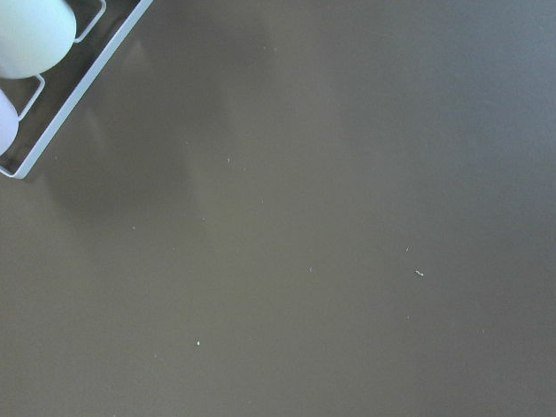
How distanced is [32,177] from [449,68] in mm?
392

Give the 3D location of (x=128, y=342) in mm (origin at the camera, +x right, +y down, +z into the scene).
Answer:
(-131, 117, 360)

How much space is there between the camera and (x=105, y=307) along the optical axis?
361 mm

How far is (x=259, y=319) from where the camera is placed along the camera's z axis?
0.366 meters

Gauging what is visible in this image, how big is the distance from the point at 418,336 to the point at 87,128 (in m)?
0.351

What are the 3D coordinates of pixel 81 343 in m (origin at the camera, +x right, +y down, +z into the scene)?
(-0.172, 0.118, 0.358)

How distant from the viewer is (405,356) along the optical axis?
1.216 feet

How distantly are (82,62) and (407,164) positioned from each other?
0.306m

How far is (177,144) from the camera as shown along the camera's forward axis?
0.371 m

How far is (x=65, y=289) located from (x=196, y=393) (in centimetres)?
14.7

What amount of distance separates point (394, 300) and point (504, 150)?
0.572 feet

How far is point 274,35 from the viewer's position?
14.96 inches

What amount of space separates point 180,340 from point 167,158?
161mm

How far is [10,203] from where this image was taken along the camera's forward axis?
362 mm

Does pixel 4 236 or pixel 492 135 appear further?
pixel 492 135

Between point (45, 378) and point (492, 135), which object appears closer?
point (45, 378)

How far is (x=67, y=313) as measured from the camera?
359mm

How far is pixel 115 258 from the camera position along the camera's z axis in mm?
363

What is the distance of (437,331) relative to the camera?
37.3cm

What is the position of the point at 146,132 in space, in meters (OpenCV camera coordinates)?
(-0.118, -0.068, 0.370)
